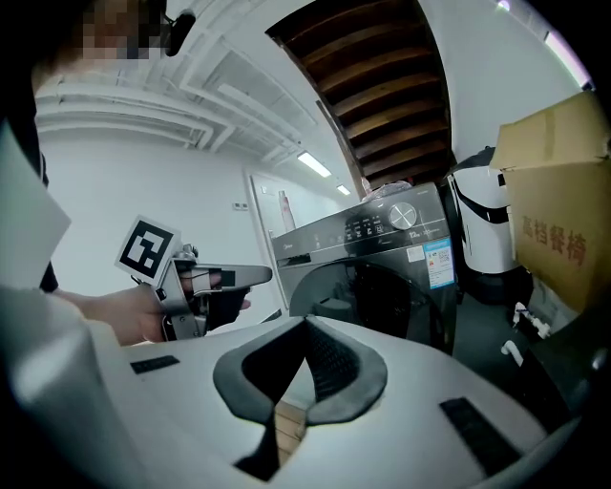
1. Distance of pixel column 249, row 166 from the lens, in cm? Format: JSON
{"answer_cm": 186.7}
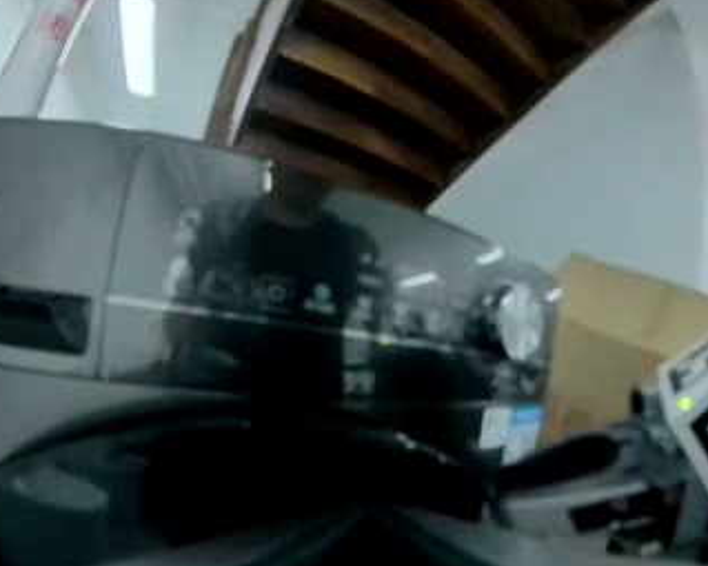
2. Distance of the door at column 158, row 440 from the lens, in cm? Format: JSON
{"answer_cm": 14.3}
